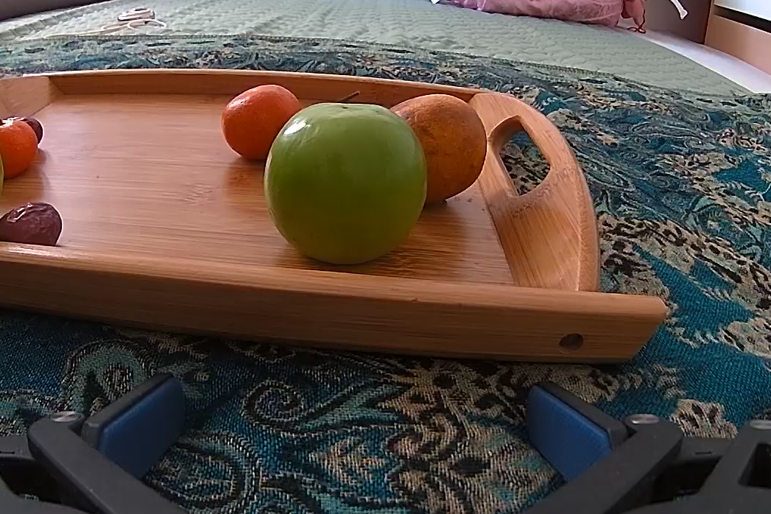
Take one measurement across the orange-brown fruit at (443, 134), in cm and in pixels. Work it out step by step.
Actual span ≈ 4.4 cm
Opposite edges: (429, 94), (464, 190)
Span in pixels = sqrt((464 - 429)^2 + (190 - 94)^2) = 102 px
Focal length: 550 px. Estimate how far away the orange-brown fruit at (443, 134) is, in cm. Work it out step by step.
Depth = focal length * actual span / span in pixels = 550 * 4.4 / 102 = 23.7 cm
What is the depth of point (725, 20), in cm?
125.5
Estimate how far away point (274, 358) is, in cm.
16.7
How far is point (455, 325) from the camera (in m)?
0.16
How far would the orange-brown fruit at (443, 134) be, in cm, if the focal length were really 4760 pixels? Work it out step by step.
Depth = focal length * actual span / span in pixels = 4760 * 4.4 / 102 = 205.3 cm
